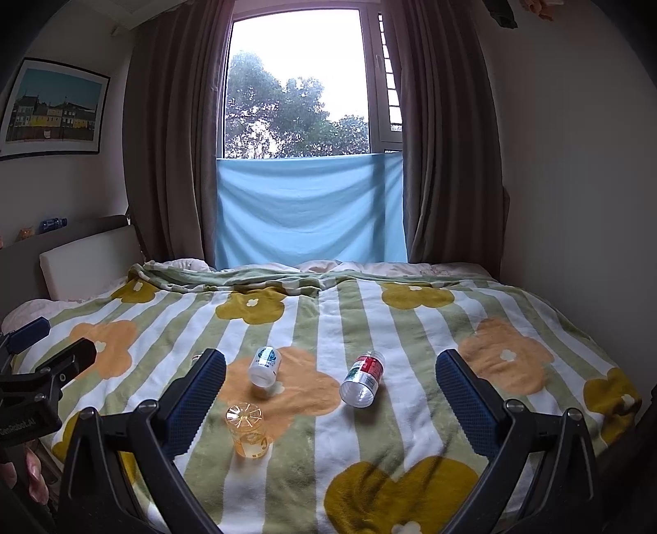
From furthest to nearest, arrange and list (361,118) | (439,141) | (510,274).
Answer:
(361,118)
(510,274)
(439,141)

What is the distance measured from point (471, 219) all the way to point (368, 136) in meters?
0.73

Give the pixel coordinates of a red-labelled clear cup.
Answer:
(363,377)

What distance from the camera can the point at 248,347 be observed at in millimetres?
621

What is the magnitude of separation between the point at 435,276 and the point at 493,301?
0.38 meters

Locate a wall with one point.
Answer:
[575,205]

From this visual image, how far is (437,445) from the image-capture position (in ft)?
1.03

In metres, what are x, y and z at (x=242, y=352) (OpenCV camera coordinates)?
(-0.219, 0.181, 0.599)

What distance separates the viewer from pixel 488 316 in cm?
61.7

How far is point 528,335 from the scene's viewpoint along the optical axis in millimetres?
525

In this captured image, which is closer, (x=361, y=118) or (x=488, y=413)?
(x=488, y=413)

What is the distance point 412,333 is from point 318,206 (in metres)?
0.91

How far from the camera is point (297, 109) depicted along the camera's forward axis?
46.10 inches

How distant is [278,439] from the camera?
357mm

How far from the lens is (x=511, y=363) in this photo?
459mm

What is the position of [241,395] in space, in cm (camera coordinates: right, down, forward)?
(-17.9, 23.5, 45.9)

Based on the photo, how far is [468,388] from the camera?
79 mm

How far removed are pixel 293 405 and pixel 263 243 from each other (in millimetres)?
1073

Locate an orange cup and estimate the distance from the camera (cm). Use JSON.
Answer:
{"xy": [246, 429], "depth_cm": 30.4}

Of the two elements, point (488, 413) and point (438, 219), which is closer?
point (488, 413)

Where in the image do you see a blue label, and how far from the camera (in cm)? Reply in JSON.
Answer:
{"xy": [263, 360], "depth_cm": 48.8}
